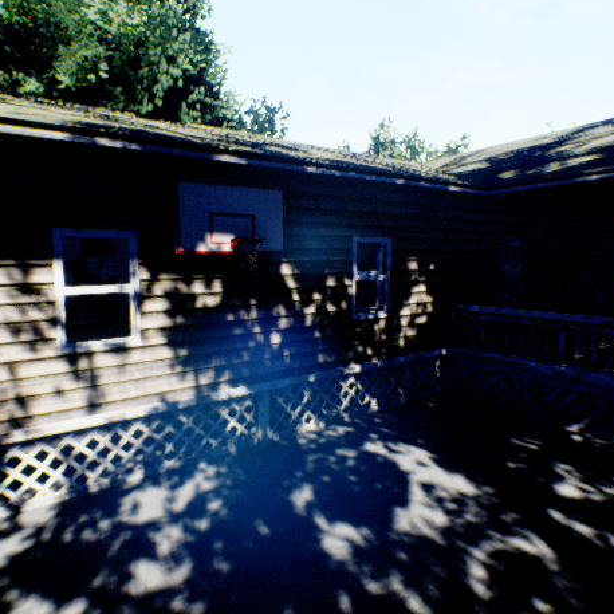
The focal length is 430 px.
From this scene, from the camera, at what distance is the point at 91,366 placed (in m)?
5.66

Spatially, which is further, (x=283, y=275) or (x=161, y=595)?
(x=283, y=275)

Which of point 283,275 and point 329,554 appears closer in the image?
point 329,554

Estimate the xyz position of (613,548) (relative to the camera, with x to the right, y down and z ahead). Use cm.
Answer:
(328, 259, 484)

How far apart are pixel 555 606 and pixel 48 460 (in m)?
5.83

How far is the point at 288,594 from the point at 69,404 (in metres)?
3.56

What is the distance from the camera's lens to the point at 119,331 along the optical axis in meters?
12.9

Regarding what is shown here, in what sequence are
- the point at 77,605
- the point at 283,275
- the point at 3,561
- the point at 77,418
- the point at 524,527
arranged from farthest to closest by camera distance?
1. the point at 283,275
2. the point at 77,418
3. the point at 524,527
4. the point at 3,561
5. the point at 77,605

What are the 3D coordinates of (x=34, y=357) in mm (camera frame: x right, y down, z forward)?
(-3414, 622, 5251)

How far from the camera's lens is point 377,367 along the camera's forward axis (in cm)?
893

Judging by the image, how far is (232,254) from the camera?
672 centimetres

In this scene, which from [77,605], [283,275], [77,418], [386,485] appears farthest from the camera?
[283,275]

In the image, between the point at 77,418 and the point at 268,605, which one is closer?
the point at 268,605

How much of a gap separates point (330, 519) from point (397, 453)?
83.9 inches

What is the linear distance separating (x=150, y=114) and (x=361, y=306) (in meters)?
21.8

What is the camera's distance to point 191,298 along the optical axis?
20.9ft

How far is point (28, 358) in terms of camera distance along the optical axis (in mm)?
5218

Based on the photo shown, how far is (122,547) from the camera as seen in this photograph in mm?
4739

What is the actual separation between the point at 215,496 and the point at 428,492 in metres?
2.85

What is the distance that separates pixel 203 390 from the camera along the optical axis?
6.63 m

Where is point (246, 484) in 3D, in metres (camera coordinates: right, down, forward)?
(-0.87, 2.48, 6.08)

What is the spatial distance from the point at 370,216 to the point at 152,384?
504 centimetres

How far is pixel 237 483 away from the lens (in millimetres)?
6113
